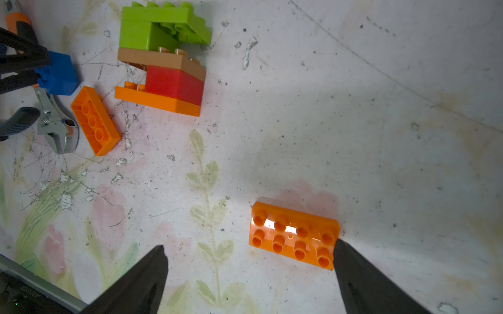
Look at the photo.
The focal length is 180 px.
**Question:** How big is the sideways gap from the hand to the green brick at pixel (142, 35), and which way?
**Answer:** For the green brick at pixel (142, 35): 8.2 centimetres left.

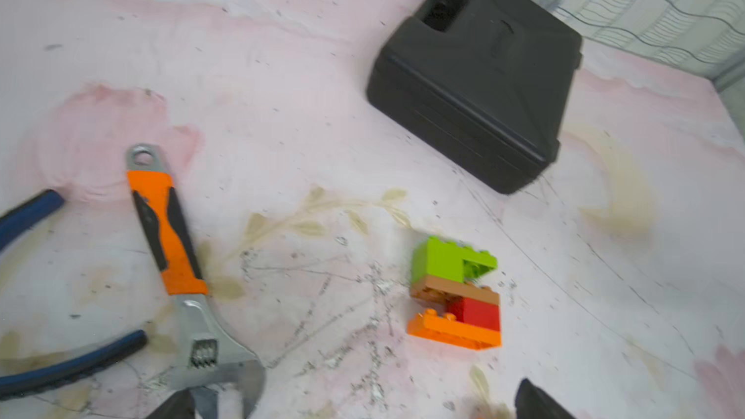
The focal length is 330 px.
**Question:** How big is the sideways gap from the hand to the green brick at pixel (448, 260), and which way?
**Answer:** For the green brick at pixel (448, 260): 7.2 centimetres right.

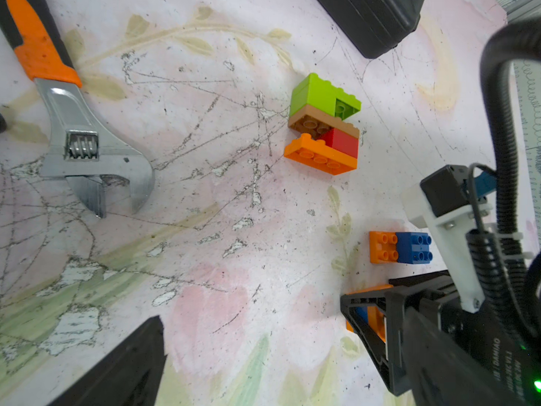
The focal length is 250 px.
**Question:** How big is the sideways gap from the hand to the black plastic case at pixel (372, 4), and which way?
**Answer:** For the black plastic case: 9.1 centimetres right.

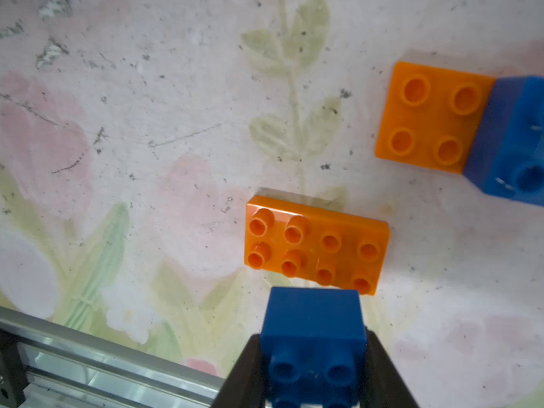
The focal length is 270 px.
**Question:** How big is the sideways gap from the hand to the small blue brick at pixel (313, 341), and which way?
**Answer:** For the small blue brick at pixel (313, 341): 0.1 centimetres right.

